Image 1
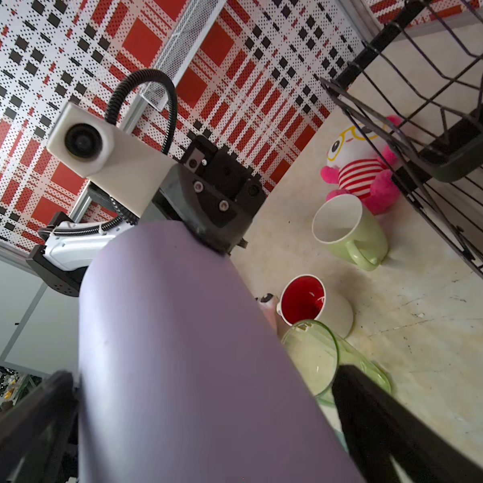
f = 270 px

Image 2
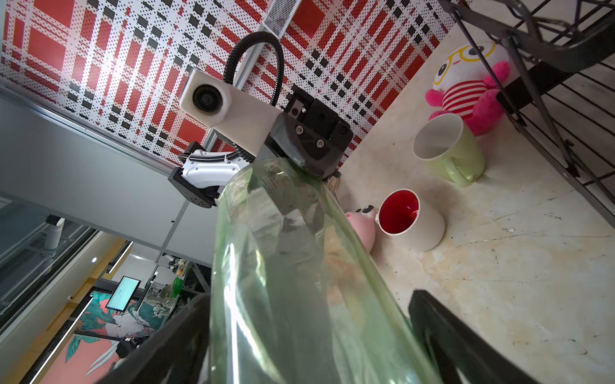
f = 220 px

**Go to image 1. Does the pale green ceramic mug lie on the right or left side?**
Right

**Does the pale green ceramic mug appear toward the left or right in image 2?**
Right

